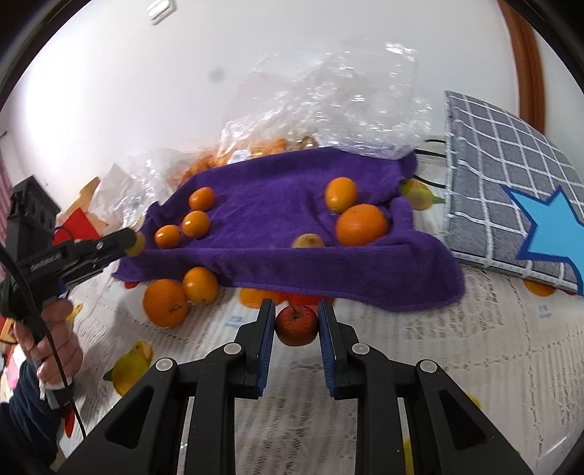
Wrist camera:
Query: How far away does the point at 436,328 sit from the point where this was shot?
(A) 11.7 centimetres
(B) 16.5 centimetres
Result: A
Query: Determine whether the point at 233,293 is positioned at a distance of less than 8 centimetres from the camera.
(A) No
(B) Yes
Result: A
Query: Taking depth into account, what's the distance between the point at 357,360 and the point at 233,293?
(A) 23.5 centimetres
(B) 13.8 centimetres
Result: B
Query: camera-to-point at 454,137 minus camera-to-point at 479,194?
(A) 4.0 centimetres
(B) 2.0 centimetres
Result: A
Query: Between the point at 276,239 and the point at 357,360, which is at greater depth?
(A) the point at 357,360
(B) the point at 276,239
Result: B
